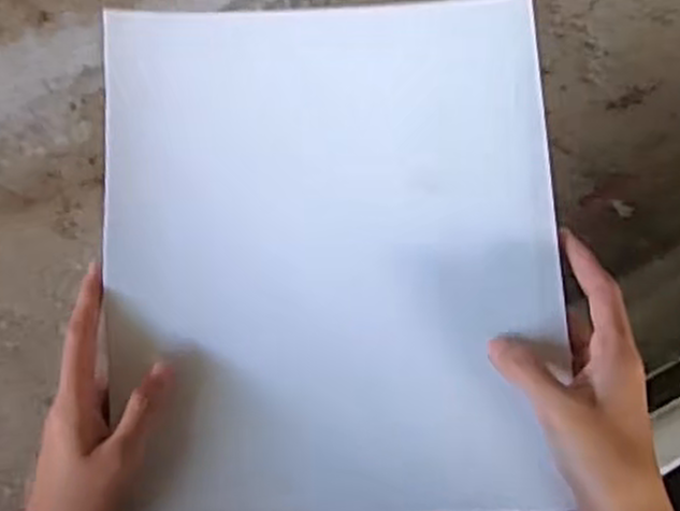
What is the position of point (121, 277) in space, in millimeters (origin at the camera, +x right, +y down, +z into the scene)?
(-111, 11, 435)

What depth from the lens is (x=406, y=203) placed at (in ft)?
1.474

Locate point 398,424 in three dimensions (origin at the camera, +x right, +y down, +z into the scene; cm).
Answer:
(2.9, 8.5, 42.8)

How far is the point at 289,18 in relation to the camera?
46.6 cm

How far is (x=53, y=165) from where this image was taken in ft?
2.069

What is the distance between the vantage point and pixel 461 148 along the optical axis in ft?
1.480

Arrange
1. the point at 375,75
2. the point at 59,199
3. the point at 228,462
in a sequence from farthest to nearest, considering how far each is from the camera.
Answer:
the point at 59,199, the point at 375,75, the point at 228,462

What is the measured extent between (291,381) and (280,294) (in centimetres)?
4.5

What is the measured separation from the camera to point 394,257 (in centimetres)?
44.4

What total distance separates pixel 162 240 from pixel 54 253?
0.607 ft

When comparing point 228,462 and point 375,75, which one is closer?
point 228,462

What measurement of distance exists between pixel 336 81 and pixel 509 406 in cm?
19.3

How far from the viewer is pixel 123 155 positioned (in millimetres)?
449

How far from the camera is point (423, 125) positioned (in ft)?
1.498

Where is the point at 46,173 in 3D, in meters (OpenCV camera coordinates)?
(-0.214, -0.059, 0.626)

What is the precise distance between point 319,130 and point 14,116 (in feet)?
1.002

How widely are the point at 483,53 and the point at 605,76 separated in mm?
205

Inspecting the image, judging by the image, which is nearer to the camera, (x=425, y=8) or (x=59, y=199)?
(x=425, y=8)

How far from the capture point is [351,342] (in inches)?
17.27

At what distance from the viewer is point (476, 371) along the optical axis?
424mm

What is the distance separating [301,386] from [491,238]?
0.405 ft

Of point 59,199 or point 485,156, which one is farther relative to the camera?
point 59,199

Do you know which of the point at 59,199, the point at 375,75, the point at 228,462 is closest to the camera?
the point at 228,462
